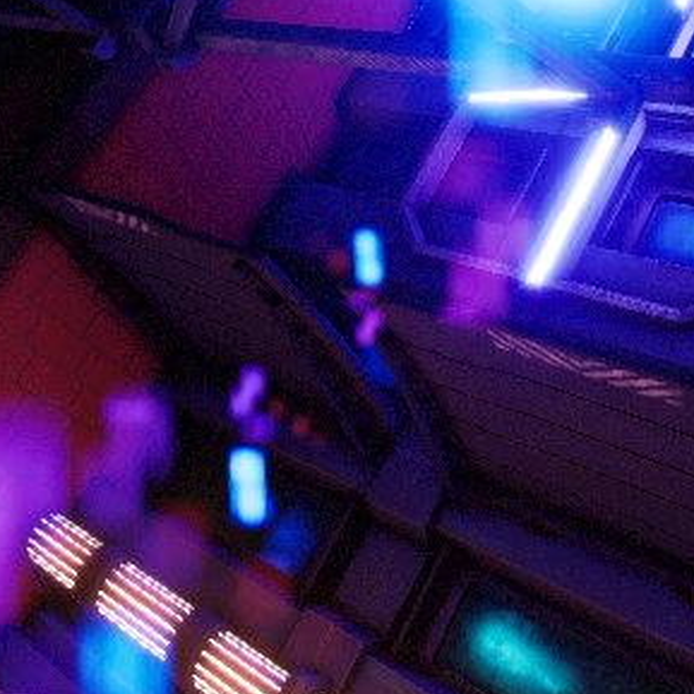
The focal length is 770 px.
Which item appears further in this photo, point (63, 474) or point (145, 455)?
point (145, 455)

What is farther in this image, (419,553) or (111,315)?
(111,315)

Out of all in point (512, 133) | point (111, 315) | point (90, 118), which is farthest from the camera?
point (512, 133)

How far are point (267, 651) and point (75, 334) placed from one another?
194 inches

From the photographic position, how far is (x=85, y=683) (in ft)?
34.0

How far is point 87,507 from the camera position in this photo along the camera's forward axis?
11.5 meters

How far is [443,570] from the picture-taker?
959cm

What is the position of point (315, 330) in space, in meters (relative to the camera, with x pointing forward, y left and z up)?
(7.91, 0.34, 0.17)

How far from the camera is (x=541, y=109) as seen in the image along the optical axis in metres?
11.4

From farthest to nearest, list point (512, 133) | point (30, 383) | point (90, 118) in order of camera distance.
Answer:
1. point (512, 133)
2. point (30, 383)
3. point (90, 118)

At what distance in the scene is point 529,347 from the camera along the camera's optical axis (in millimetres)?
5330

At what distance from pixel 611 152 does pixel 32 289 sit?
309 inches

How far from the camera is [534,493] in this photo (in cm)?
876

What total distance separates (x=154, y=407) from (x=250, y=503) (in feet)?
7.54

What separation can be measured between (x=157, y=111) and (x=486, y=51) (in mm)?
6437

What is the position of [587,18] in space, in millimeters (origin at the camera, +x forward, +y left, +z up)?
(13159, -3997, 5514)

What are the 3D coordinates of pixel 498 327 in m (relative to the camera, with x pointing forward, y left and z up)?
(5.32, -1.02, 0.13)

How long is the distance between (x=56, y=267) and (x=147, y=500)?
396 centimetres

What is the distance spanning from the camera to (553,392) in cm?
601

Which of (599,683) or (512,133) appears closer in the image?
(599,683)

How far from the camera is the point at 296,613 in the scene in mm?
9512

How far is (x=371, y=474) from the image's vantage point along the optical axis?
10.0 m

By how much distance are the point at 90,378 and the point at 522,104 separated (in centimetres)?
752
